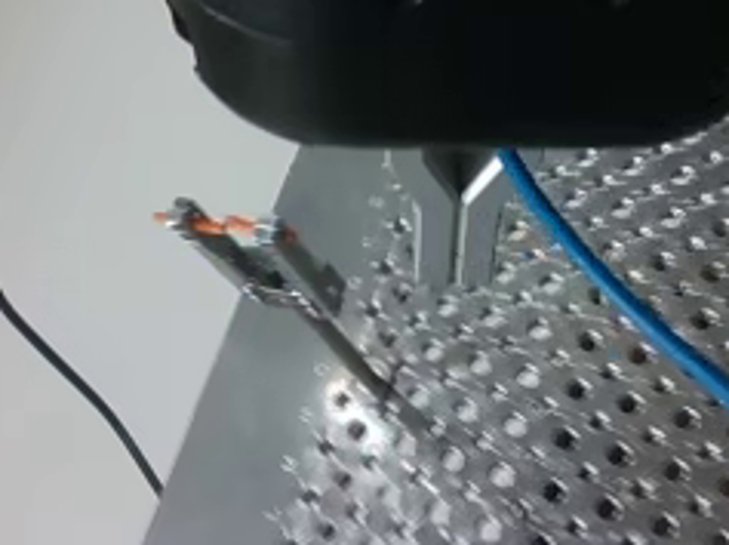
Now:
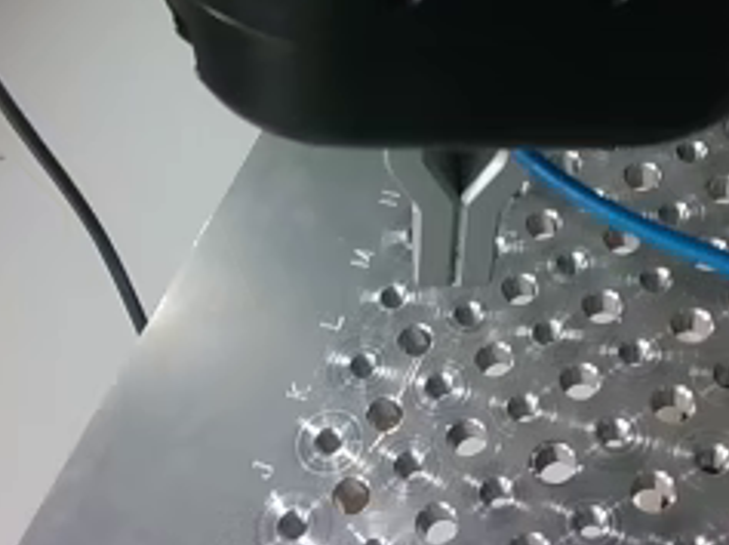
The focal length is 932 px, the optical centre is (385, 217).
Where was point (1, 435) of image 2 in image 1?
[9, 362]
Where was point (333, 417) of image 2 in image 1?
out of view
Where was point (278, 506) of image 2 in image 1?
out of view
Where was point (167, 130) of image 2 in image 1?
[126, 63]
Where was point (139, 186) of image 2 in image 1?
[105, 121]
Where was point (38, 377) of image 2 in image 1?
[34, 308]
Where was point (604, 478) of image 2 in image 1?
out of view
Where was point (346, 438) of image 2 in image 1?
out of view
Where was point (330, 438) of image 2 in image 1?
out of view
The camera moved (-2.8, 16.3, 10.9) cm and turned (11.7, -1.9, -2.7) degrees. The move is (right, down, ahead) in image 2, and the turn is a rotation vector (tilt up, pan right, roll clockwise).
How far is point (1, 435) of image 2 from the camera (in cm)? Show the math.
In image 1: (9, 362)
Lens distortion: small
Corrected for the turn = (9, 362) rotated by (-11.7, 1.9, 2.7) degrees = (15, 544)
Parallax in y = 544 - 435 = 109 px
Pixels from centre = 544 - 217 = 327 px
Depth = (focal length · move down - pixels from centre · move ahead) / parallax = (932 · 16.3 - 327 · 10.9) / 109 = (15191.6 - 3564.3) / 109 = 11627.3 / 109 = 106.7 cm
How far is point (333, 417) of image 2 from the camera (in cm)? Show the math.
In image 1: out of view, so can't triangulate
Estimated depth ≈ 21.9 cm
